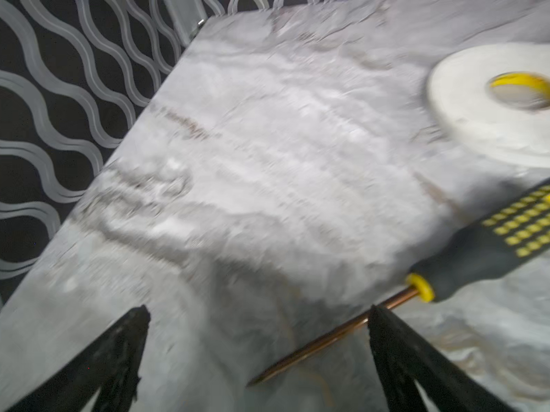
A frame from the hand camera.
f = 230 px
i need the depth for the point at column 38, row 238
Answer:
roughly 227 mm
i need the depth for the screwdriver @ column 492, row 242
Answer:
roughly 117 mm
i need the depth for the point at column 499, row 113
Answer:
roughly 168 mm
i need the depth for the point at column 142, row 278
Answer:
roughly 158 mm
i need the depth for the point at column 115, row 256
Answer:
roughly 169 mm
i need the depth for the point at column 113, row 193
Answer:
roughly 201 mm
